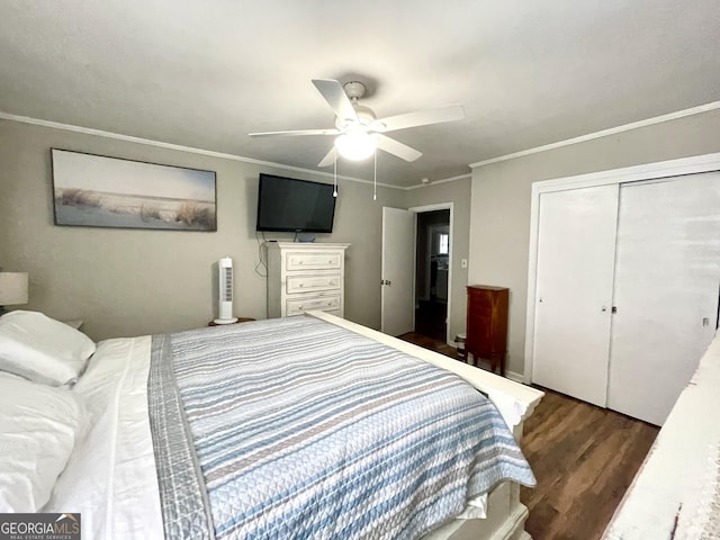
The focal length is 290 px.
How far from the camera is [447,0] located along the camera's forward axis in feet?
3.77

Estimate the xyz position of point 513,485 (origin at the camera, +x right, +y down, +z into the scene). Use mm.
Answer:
(712, 998, 1354)

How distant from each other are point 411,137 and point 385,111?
21.6 inches

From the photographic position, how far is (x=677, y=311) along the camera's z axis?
211 cm

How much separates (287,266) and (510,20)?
2578 mm

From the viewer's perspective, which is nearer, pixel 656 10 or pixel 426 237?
pixel 656 10

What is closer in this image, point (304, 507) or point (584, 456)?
point (304, 507)

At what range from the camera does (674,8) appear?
1.17 m

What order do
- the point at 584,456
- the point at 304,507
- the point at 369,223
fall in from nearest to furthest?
the point at 304,507 < the point at 584,456 < the point at 369,223

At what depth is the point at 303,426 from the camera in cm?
96

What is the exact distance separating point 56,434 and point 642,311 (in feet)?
11.0

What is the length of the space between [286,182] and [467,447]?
3010 mm

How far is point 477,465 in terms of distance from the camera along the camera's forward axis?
3.71 ft

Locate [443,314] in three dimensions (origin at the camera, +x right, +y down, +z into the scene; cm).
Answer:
(166, 88, 578)

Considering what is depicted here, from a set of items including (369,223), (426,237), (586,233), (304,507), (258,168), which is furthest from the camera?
(426,237)

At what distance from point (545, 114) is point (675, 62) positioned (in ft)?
2.19

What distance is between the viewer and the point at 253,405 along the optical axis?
1082 millimetres

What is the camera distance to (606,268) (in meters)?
2.41

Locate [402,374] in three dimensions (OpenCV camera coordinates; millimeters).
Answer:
(196, 484, 1357)

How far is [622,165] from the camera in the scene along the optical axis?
7.57 ft

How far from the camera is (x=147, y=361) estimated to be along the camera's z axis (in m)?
1.49

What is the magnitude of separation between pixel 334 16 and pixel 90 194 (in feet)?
8.30

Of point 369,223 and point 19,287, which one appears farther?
point 369,223
